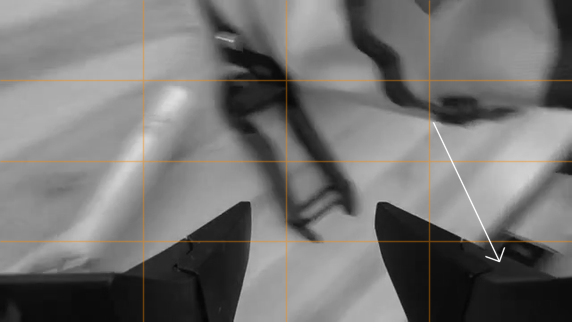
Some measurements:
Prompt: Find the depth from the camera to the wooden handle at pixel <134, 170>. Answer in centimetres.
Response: 14 cm

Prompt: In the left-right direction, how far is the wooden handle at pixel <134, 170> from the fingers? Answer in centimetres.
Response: left: 9 cm

